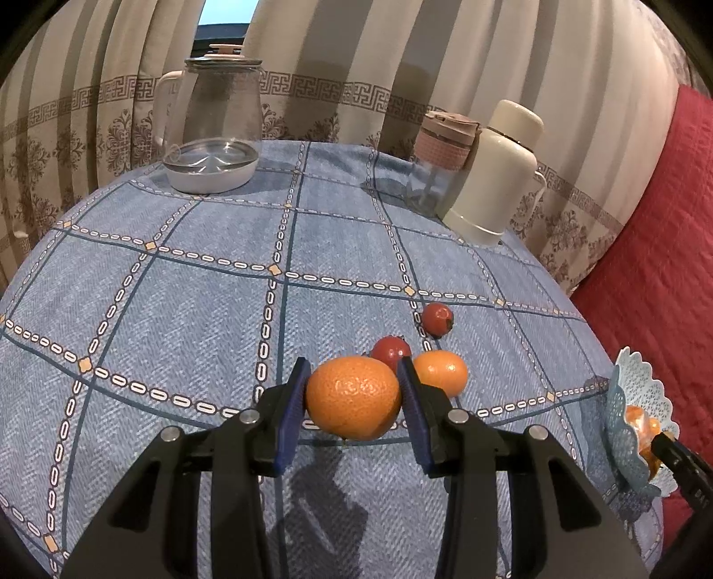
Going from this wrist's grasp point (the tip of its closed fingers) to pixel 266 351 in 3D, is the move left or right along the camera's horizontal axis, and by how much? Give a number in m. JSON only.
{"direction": "left", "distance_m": 0.057}

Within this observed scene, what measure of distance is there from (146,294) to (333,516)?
0.652 feet

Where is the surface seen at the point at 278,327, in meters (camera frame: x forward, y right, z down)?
(0.191, -0.054, 0.024)

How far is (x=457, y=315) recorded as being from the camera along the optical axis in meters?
0.26

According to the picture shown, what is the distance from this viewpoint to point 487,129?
1.111ft

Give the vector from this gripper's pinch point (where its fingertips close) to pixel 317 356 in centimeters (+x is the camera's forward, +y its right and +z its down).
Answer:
(5.3, -2.4, 0.8)

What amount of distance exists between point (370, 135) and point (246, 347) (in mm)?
441

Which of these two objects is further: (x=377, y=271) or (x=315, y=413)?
(x=377, y=271)

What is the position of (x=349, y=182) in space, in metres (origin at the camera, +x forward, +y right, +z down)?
(0.441, -0.006, -0.188)

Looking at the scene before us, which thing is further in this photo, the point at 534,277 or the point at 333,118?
the point at 333,118

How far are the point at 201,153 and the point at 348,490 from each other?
0.43m

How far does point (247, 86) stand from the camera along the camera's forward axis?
0.26 m

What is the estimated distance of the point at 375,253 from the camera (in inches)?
11.50

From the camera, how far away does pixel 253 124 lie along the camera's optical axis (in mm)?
345

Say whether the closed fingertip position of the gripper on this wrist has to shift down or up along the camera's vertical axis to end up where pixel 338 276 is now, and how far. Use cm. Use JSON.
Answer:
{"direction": "up", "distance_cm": 5.0}

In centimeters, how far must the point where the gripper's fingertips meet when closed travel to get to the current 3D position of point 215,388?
8.6

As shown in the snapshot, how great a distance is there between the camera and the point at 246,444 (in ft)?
0.21

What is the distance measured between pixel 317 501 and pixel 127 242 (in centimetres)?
26.4

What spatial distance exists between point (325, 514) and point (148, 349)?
147 millimetres

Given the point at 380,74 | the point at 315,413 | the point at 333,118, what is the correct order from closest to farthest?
the point at 315,413 < the point at 380,74 < the point at 333,118

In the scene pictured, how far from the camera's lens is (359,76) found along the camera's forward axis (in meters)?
0.38

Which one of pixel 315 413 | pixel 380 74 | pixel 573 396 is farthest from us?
pixel 380 74

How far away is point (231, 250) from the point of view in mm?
235

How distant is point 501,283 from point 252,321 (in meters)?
0.30

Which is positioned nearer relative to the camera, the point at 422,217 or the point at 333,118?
the point at 422,217

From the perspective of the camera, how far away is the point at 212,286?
19.8cm

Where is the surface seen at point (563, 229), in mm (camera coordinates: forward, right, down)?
(650, 655, -199)
